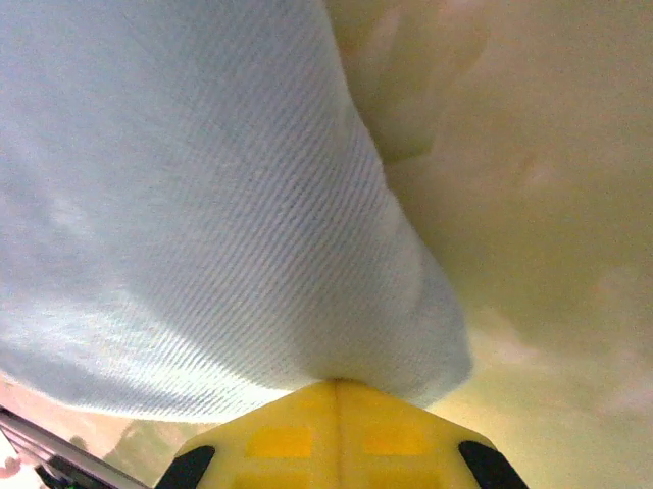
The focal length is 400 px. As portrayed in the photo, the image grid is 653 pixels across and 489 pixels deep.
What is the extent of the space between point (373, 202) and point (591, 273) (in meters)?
0.047

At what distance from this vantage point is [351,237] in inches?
3.35

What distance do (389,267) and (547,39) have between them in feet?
0.168

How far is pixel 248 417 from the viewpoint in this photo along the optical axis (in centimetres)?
7.3

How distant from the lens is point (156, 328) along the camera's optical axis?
0.119 m

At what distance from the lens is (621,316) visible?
80 mm

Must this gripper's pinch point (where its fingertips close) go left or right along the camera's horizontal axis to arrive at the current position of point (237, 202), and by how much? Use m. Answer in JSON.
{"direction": "left", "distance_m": 0.022}

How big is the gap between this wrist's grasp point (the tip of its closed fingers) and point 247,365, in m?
0.026

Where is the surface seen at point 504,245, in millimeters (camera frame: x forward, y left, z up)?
(87, -38, 0)

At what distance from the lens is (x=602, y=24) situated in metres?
0.063

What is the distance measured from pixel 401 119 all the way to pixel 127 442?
32.7 centimetres

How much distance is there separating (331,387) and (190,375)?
53 millimetres

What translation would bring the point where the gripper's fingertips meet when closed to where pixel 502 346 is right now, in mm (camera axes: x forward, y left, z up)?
(5, -41, 11)

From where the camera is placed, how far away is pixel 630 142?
0.068 metres

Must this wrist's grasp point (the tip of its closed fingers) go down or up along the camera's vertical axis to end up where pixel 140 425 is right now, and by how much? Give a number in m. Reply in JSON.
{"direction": "down", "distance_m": 0.085}

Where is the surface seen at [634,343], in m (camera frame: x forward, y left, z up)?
(0.082, -0.063, -0.021)

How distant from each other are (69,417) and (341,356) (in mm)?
382

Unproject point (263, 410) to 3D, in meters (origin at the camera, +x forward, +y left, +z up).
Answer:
(0.076, 0.013, -0.032)

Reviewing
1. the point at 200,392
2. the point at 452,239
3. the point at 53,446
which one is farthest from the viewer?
the point at 53,446

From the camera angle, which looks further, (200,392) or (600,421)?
(200,392)

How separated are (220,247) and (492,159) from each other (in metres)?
0.063

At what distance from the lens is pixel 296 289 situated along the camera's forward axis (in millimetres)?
90

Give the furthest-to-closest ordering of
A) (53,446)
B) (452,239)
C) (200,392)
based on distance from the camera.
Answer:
1. (53,446)
2. (200,392)
3. (452,239)

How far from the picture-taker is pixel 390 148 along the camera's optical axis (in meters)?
0.091

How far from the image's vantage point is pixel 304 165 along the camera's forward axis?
0.082m

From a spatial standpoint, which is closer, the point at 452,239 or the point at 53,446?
the point at 452,239

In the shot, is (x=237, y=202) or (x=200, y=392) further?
(x=200, y=392)
